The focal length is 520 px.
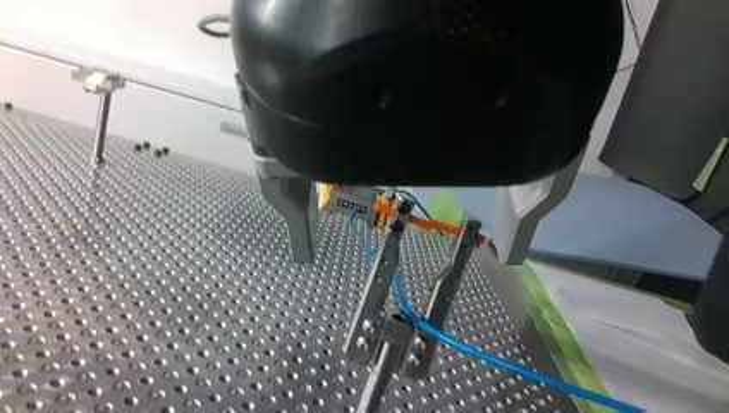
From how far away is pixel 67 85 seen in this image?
1135 mm

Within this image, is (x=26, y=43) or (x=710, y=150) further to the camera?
(x=710, y=150)

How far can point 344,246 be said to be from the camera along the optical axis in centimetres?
62.0

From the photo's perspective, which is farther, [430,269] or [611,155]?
[611,155]

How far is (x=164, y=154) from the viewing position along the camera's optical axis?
2.593ft

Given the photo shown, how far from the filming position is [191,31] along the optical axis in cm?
115.9

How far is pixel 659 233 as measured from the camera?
1024mm

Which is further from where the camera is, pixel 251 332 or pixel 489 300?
pixel 489 300

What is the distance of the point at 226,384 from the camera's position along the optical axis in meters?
0.319

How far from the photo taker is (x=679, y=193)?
1258mm

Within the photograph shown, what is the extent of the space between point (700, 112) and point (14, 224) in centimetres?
135.4

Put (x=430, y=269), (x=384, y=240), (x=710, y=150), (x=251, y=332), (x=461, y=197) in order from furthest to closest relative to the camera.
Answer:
(x=710, y=150), (x=461, y=197), (x=430, y=269), (x=251, y=332), (x=384, y=240)

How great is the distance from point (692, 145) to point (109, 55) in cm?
134.3

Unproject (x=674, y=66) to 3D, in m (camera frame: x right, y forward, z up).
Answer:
(0.742, 1.277, 0.381)

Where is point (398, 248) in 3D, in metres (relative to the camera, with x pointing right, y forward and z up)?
(0.010, 0.181, -0.009)

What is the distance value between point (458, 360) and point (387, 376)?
252 millimetres

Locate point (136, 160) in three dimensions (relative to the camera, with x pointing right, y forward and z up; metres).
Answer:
(-0.318, 0.713, 0.084)

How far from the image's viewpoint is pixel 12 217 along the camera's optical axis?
44.7 cm

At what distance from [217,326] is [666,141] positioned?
126.9 cm

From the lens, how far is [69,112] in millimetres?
1151

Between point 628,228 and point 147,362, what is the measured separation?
949 millimetres

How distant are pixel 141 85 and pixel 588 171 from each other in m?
1.164

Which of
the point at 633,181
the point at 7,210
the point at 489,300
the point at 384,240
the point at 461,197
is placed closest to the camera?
the point at 384,240
